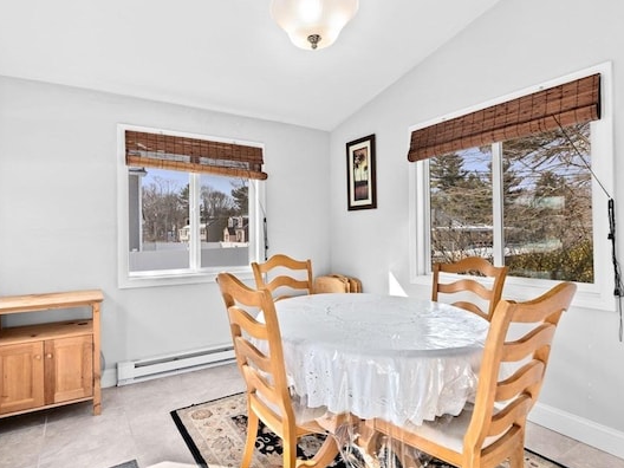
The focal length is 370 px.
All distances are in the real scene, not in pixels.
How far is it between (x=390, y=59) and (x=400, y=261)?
170cm

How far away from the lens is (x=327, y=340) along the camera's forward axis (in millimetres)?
1449

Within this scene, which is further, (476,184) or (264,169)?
(264,169)

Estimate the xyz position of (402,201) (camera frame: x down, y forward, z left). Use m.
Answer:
(-0.29, 3.38, -0.80)

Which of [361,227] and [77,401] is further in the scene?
[361,227]

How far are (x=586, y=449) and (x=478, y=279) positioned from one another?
1147mm

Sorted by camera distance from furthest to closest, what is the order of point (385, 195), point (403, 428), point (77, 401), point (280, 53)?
point (385, 195) → point (280, 53) → point (77, 401) → point (403, 428)

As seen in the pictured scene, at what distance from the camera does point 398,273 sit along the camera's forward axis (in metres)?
3.41

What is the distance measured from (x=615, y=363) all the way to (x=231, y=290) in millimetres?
2151

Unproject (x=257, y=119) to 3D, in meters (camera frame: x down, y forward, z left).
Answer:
(-1.15, 3.73, 0.56)

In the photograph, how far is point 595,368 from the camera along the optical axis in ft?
7.37

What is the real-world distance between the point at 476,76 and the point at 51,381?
3566 millimetres

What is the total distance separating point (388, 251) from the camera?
3.51 m

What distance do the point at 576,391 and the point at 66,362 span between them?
3160mm

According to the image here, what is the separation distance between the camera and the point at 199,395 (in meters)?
2.76

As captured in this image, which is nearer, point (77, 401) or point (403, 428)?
point (403, 428)

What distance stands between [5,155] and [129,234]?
101 cm

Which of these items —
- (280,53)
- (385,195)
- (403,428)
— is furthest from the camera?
(385,195)

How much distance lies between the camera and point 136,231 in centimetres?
311

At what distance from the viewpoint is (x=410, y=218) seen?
3.30m

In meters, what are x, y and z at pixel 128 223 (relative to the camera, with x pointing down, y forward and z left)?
(-0.08, 3.03, 1.55)

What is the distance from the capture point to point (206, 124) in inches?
134

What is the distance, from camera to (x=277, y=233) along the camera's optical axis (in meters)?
3.86
